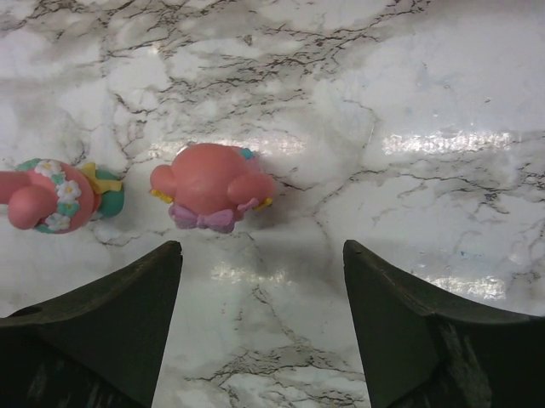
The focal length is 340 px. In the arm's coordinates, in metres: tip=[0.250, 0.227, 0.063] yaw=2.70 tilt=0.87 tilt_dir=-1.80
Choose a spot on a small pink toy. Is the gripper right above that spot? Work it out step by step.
Small pink toy: pixel (213, 182)
Where the gripper would land: (284, 237)
Offset right in the image ≈ -0.018 m
Offset up in the image ≈ 0.030 m
Image right, in the arm's axes = (cos(yaw), sin(yaw)) = (cos(2.70), sin(2.70)) = (-0.904, 0.427)
Image up, in the arm's axes = (-sin(yaw), cos(yaw)) = (-0.427, -0.904)
Move = offset right × image right + offset up × image up = -0.018 × (-0.904, 0.427) + 0.030 × (-0.427, -0.904) = (0.003, -0.035) m
Target = tip + move = (0.250, 0.227) + (0.003, -0.035) = (0.253, 0.192) m
Distance to move = √(0.003² + (-0.035)²) = 0.035 m
Lined up (within 0.02 m)? 0.035 ≥ 0.02, so no
